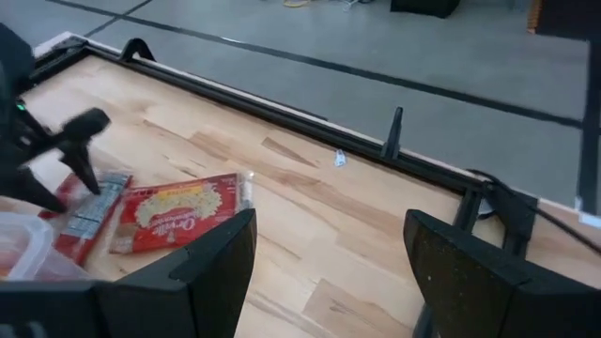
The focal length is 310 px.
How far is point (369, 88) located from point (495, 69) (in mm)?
865

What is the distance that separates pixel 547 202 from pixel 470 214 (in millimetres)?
107

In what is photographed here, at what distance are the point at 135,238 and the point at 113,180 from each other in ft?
0.40

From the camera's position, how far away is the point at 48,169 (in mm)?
510

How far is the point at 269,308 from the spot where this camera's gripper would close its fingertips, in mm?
273

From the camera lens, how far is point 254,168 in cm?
47.5

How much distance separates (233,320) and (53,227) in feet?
1.47

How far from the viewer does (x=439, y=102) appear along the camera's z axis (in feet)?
6.14

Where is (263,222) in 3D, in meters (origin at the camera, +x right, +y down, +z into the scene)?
(-0.055, 0.067, 0.413)

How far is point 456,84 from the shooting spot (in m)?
1.97

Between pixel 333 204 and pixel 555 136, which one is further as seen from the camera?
pixel 555 136

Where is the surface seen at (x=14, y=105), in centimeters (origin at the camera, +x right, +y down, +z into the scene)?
(-33.0, -7.6, 34.6)

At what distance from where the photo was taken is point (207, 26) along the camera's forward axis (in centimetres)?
277.5

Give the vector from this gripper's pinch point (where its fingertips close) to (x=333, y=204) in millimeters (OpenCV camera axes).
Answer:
(29, 25, 313)

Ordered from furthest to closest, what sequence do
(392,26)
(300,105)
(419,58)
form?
1. (392,26)
2. (419,58)
3. (300,105)

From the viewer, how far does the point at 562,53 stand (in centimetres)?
208.2

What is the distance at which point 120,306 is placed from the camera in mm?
41

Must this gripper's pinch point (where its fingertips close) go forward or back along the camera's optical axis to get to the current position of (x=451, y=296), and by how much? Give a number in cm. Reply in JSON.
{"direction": "back", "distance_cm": 3.0}

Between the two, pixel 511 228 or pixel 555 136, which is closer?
pixel 511 228

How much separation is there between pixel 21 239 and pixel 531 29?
9.969 feet

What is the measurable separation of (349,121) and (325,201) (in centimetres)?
146.2

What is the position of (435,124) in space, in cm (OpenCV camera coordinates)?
(74.8, -27.4, 175.6)

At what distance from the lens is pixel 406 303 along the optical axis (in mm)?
334

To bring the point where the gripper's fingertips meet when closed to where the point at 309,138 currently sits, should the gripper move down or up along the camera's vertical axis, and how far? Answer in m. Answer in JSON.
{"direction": "up", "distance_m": 0.074}

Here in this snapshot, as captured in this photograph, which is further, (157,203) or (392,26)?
(392,26)

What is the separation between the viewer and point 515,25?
7.740ft

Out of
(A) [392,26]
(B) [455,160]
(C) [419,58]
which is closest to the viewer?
(B) [455,160]
